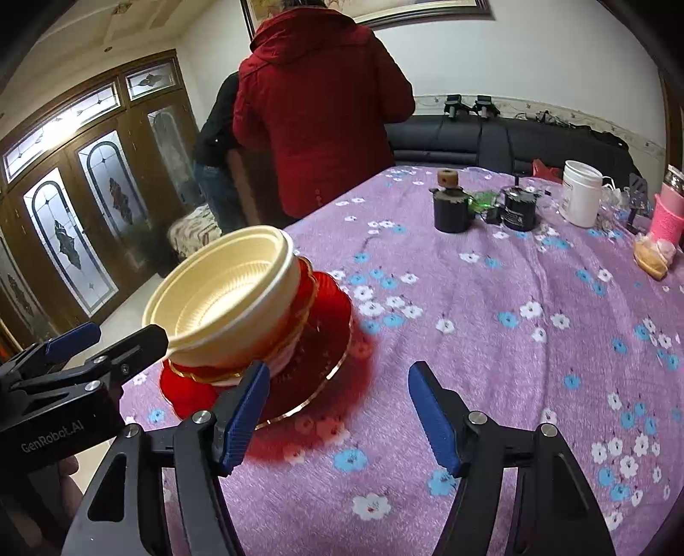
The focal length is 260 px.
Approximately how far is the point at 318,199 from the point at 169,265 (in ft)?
7.67

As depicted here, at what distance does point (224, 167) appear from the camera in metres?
1.17

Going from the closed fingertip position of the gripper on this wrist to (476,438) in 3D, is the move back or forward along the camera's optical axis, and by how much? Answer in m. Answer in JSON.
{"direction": "back", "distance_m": 0.065}

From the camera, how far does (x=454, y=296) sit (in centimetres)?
27.5

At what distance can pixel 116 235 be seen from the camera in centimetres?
204.2

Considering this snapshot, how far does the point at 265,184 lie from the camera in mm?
1279

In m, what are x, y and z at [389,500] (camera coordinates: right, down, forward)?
(0.035, 0.141, 0.138)

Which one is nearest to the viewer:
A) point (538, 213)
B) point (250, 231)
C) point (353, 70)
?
point (250, 231)

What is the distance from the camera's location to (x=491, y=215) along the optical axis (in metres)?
0.37

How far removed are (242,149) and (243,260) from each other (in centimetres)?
114.6

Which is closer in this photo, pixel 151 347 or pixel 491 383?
pixel 151 347

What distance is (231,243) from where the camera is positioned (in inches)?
9.84

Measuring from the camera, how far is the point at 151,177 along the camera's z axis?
2211 mm

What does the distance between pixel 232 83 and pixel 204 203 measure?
79.91 inches

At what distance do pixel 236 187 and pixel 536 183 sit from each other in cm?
132.6

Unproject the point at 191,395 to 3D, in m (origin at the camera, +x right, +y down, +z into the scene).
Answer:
(-0.140, 0.096, 0.211)

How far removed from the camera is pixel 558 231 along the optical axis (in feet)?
1.01

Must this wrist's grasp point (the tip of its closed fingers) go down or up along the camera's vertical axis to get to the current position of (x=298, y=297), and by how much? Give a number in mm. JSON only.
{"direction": "up", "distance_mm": 35}

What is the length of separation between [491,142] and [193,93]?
3269 millimetres

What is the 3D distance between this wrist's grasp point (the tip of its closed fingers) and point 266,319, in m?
0.07

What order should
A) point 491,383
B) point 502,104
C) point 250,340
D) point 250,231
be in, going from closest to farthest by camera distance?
1. point 250,340
2. point 491,383
3. point 250,231
4. point 502,104

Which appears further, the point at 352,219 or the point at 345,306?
the point at 352,219

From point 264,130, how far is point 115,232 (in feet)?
8.34

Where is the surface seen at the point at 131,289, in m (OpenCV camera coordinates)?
(-2.354, -0.065, 2.312)

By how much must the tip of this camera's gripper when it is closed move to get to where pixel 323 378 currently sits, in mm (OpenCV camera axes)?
(-12, 23, 53)

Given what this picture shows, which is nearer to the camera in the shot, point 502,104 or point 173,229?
point 502,104

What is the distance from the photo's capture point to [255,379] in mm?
101
